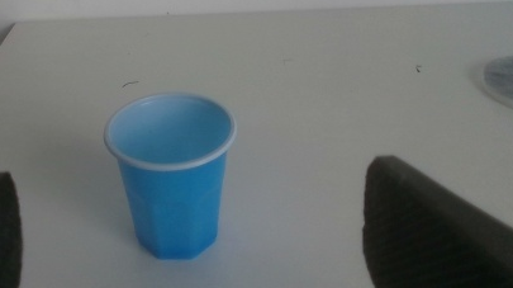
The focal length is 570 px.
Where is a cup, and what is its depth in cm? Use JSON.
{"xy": [170, 133], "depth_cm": 35.2}
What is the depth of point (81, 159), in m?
0.42
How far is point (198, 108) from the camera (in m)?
0.34
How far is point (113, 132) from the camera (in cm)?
31.8
